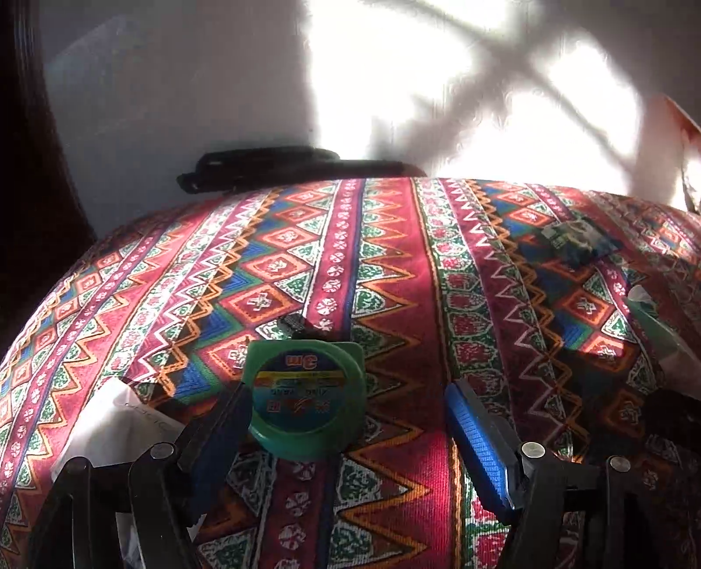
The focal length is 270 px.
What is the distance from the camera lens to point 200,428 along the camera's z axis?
0.074 meters

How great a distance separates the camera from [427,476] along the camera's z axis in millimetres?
106

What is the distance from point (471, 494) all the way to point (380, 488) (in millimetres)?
44

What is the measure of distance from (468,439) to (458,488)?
42 millimetres

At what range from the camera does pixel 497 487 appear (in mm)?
56

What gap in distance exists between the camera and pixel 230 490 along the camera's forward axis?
4.02 inches

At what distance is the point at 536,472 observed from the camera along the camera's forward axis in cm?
5.2

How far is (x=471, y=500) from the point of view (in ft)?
0.301

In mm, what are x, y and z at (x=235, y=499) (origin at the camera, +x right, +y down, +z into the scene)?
(-58, 105, 99)

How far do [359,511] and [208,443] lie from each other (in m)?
0.077

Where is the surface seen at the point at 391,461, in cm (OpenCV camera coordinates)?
(1.9, 8.3, 11.3)

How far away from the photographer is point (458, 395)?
102mm

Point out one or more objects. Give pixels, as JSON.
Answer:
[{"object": "green tape measure", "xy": [307, 394]}, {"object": "desk", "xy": [394, 280]}, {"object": "pale plastic packet", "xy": [118, 429]}]

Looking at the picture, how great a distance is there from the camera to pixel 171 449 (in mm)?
61

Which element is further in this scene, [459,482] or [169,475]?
[459,482]

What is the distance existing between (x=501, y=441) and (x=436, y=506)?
5.7 centimetres
